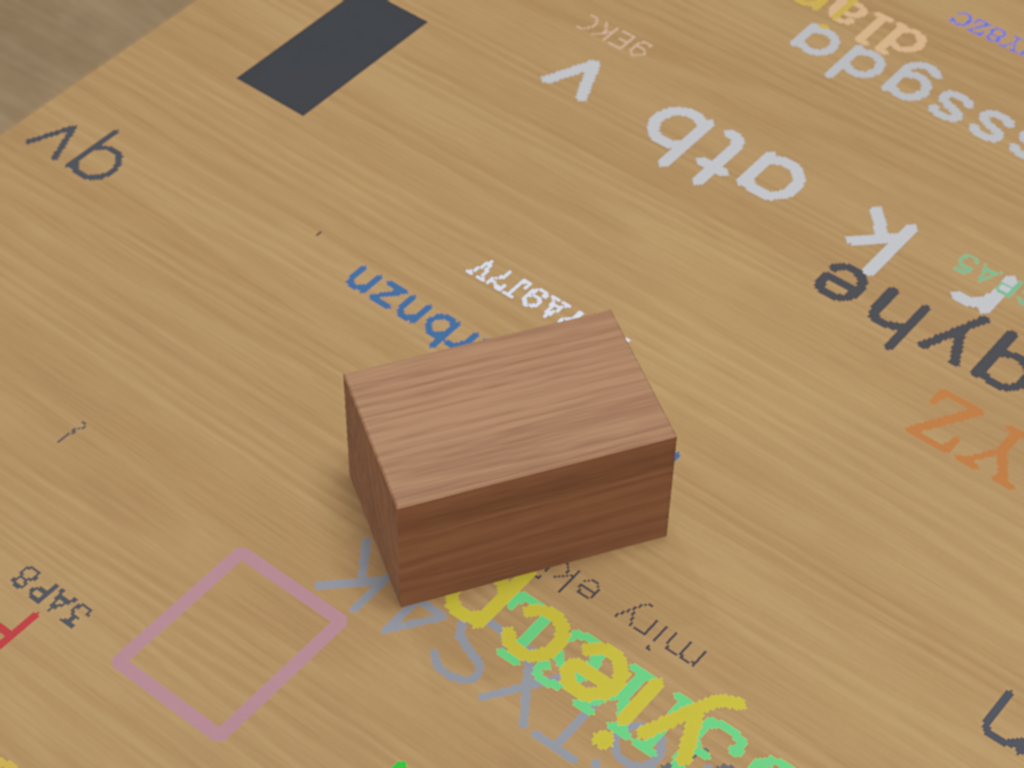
### Tell me if the block at column 508, row 456 is wider than 0.09 m.
No

### Depth to the block at column 508, row 456, please. Reply in plain English.
I'd estimate 0.382 m.

